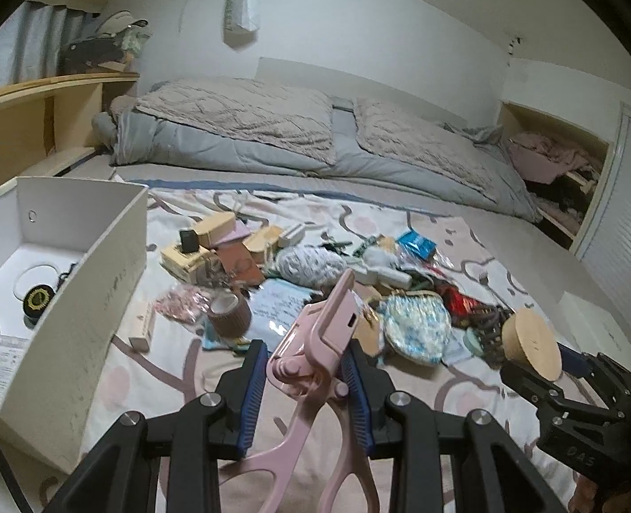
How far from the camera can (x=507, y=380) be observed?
0.138 meters

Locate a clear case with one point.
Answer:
[2, 360]

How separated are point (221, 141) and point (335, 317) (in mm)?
792

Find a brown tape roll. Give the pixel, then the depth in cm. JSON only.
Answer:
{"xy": [228, 314], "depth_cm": 23.9}

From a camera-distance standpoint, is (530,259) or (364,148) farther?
(364,148)

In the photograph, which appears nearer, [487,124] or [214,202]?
[214,202]

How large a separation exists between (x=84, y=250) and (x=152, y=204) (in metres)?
0.177

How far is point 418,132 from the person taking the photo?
967 mm

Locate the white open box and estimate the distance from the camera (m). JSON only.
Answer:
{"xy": [96, 285], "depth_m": 0.170}

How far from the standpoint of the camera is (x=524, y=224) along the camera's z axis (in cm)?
101.2

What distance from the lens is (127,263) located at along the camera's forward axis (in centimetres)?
24.4

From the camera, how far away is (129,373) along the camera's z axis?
189 mm

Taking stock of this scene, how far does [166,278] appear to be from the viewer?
1.030ft

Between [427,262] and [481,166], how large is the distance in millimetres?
876

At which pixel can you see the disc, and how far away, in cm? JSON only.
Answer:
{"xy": [532, 343], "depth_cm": 14.1}

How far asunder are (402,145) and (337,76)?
478 mm

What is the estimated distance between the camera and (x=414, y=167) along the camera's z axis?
3.057 feet

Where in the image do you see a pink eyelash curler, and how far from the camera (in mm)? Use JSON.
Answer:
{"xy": [317, 343], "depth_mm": 89}

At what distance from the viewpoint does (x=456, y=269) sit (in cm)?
49.7

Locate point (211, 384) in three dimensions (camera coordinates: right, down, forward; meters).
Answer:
(-0.090, 0.110, 0.207)

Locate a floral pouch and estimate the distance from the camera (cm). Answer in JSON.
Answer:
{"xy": [414, 324], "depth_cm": 30.2}

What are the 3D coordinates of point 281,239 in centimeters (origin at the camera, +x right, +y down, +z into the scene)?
(-5.3, -2.6, 41.7)

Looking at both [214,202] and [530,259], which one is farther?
[530,259]
